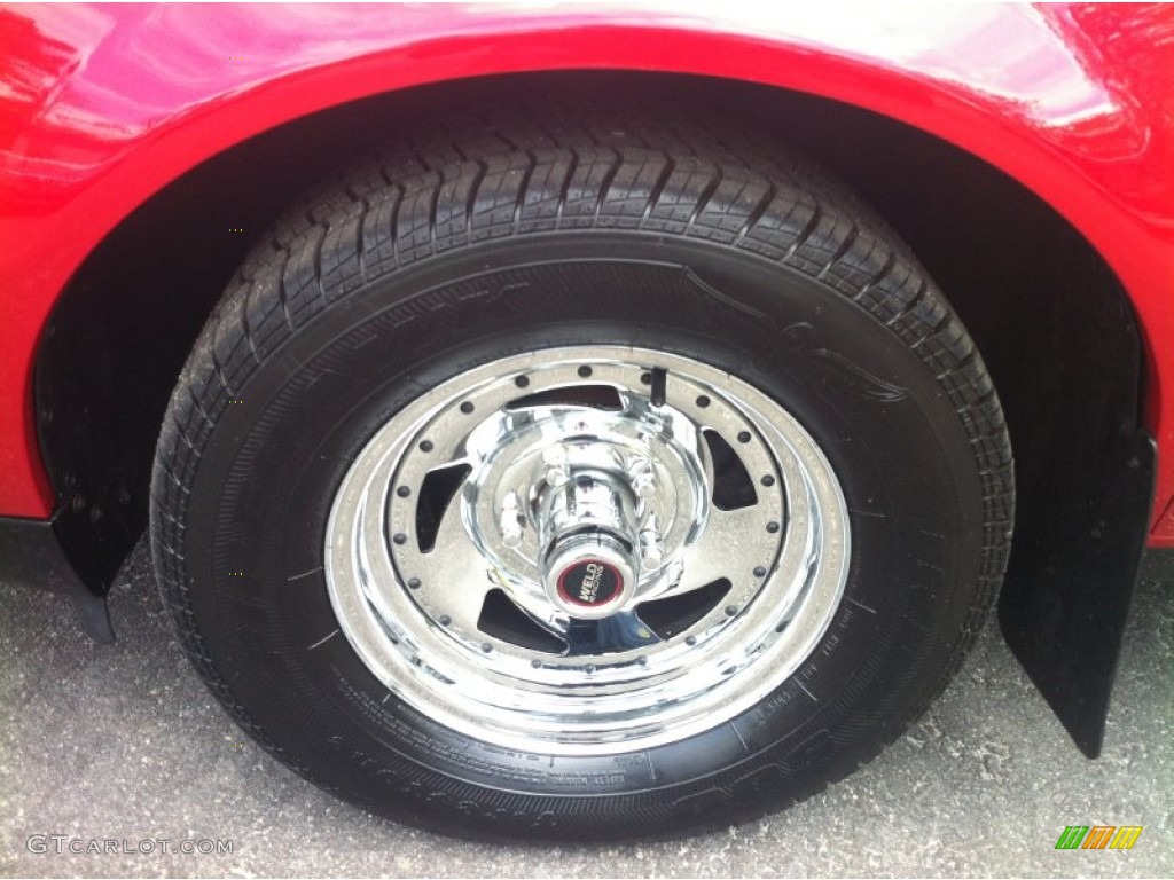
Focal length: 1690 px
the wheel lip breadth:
0.4 meters
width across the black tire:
0.6 meters
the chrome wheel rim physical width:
0.4 meters
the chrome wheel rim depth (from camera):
1.3 meters
